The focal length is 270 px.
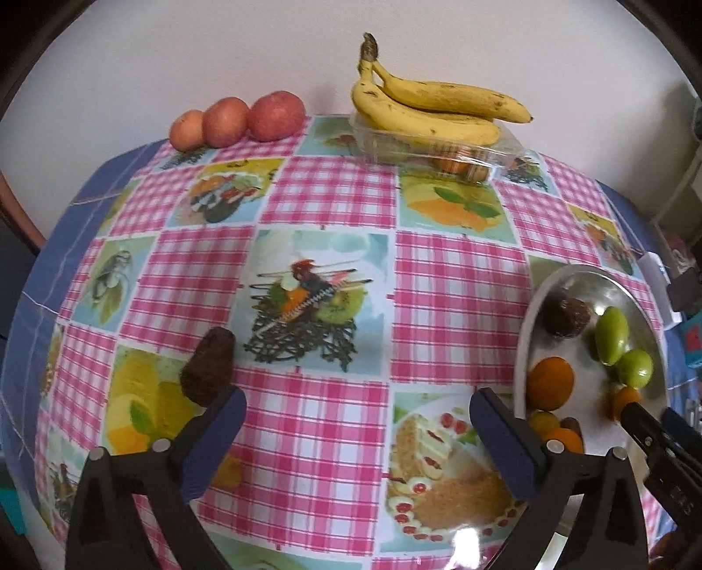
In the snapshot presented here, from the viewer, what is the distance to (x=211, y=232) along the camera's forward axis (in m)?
0.231

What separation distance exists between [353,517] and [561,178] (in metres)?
0.499

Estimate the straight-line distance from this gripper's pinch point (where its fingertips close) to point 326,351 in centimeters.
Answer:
5.8

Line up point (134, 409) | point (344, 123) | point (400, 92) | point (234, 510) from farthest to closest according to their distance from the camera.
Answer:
point (344, 123)
point (400, 92)
point (134, 409)
point (234, 510)

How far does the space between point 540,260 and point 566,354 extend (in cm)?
9.2

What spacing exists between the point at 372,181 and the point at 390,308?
0.478 ft

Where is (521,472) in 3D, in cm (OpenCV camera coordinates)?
(5.2, 5.2, 6.1)

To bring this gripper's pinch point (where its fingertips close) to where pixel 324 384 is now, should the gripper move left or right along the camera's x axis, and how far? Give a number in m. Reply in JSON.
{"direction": "left", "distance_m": 0.021}

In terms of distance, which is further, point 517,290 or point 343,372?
point 517,290

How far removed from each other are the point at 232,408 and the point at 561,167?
523 mm

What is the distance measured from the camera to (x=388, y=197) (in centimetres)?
24.4

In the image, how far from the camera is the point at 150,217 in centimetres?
24.8

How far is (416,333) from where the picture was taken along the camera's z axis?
0.627 feet

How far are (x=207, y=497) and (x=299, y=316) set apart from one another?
15.5 centimetres

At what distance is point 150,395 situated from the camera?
0.164 m

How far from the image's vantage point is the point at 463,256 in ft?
0.698

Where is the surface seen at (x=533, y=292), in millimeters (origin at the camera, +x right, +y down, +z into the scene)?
(158, -13, 201)

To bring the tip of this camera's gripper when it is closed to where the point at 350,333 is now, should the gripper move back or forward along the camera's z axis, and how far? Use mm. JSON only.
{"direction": "forward", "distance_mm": 60}

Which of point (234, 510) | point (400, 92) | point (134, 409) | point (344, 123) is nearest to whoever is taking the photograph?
point (234, 510)

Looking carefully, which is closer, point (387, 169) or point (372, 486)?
point (372, 486)

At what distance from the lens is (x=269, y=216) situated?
236 mm

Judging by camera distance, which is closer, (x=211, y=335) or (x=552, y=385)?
(x=552, y=385)

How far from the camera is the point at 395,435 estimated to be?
160 millimetres

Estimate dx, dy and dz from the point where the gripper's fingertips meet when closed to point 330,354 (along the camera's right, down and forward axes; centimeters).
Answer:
(-1.7, -0.2, 5.4)

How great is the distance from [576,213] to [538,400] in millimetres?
290

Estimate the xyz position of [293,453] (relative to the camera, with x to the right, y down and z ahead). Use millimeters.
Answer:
(-40, 95, 154)

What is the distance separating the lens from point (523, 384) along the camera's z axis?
139 millimetres
